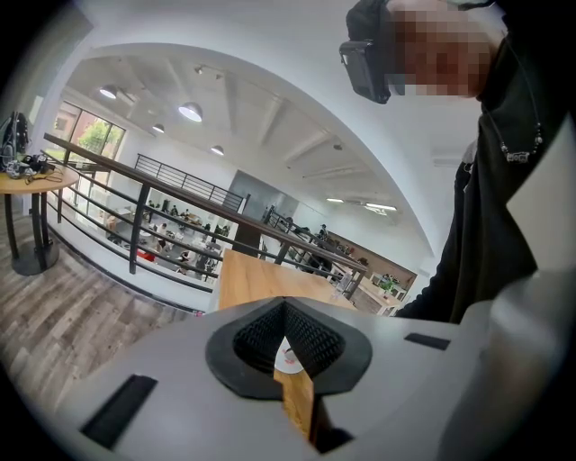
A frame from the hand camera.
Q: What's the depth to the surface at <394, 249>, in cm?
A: Looks like 406.5 cm.
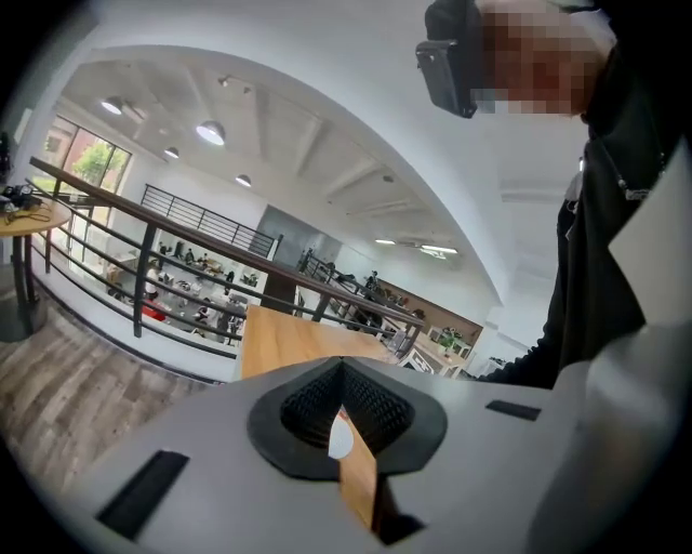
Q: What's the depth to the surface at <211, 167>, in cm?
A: Looks like 393.5 cm.
